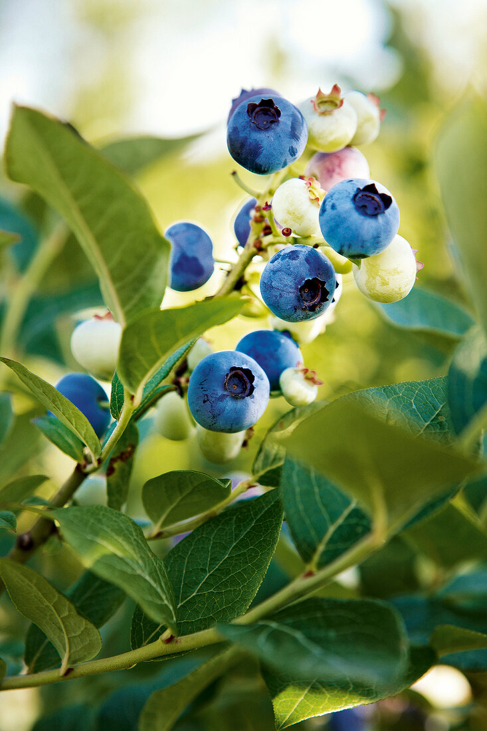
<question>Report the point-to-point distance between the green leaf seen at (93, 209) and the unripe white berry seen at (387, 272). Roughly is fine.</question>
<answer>About 6 centimeters apart.</answer>
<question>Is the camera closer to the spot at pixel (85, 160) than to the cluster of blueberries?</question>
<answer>yes</answer>
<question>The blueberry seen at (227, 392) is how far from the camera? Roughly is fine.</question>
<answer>About 17 centimeters from the camera.</answer>
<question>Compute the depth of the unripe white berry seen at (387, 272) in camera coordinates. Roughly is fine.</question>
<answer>Approximately 17 centimeters.</answer>
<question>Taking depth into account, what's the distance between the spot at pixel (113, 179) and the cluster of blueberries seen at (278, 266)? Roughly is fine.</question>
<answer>Close to 4 centimeters.</answer>
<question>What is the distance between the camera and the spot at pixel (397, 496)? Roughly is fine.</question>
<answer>Approximately 14 centimeters.</answer>
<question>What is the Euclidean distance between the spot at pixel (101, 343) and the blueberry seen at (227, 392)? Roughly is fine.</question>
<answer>Just about 4 centimeters.</answer>
